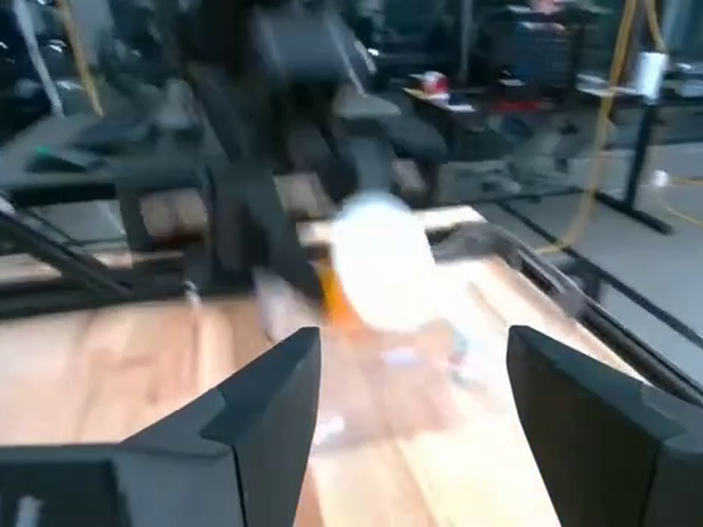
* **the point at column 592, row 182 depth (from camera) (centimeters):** 317.0
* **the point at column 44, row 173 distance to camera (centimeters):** 80.9
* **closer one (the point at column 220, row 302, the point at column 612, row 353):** point at column 612, row 353
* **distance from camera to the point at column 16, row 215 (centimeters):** 51.3
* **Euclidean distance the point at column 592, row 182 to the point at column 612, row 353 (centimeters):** 312.2
